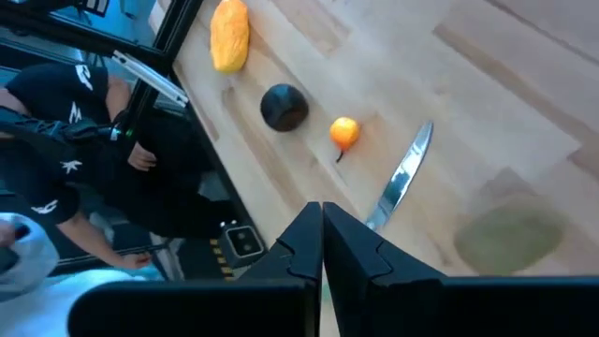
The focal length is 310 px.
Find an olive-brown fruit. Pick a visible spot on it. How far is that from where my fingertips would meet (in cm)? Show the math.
Where the fingertips would meet: at (327, 219), depth ≈ 10.9 cm
Olive-brown fruit: at (510, 233), depth ≈ 24.1 cm
Ahead = object depth - fingertip depth = 24.1 - 10.9 = 13.2 cm
Right of the fingertips ≈ 15.9 cm
Down from the fingertips ≈ 3.4 cm
Total distance = √(ahead² + right² + down²) = √(13.2² + 15.9² + 3.4²) = 20.9 cm
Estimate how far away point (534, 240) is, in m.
0.231
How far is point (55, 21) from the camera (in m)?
0.470
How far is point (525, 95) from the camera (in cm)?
24.0
